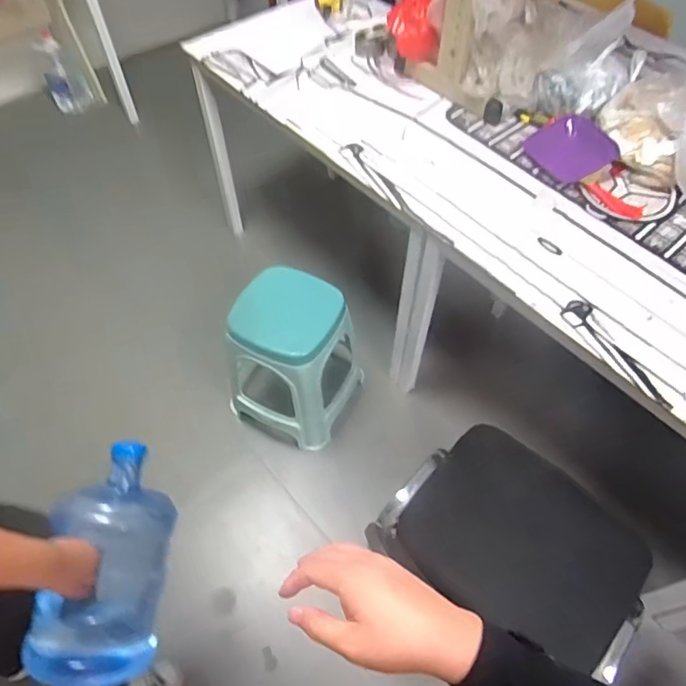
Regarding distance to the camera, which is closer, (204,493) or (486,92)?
(486,92)

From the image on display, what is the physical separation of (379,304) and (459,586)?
1.208m

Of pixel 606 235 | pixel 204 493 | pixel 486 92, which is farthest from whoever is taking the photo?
pixel 204 493

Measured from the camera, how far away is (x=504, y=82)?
1.497 meters

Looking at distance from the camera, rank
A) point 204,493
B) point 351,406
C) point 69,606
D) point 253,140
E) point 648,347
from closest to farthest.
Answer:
point 69,606 → point 648,347 → point 204,493 → point 351,406 → point 253,140

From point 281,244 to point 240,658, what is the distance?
5.148 ft

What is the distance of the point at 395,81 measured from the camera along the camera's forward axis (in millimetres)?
1685

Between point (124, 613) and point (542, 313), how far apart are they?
3.181ft

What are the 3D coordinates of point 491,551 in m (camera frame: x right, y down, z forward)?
(0.388, 0.543, 1.364)

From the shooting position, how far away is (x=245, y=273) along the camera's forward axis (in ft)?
7.768

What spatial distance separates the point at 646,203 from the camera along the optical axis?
138.8 centimetres

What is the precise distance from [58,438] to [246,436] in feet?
2.648

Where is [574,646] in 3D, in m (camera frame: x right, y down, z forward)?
(0.553, 0.722, 1.228)

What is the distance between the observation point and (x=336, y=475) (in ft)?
5.825

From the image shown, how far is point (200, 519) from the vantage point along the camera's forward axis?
5.325ft

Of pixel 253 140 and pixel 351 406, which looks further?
pixel 253 140

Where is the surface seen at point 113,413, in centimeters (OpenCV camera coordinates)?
(-88.8, 27.8, 212.2)

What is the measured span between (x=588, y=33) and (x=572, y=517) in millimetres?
1280

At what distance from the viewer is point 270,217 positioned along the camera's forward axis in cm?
230.1

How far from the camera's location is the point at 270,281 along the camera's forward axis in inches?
59.71

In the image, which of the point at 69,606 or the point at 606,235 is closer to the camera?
the point at 69,606

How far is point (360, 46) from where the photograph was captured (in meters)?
1.765

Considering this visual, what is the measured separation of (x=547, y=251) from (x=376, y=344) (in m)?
1.214
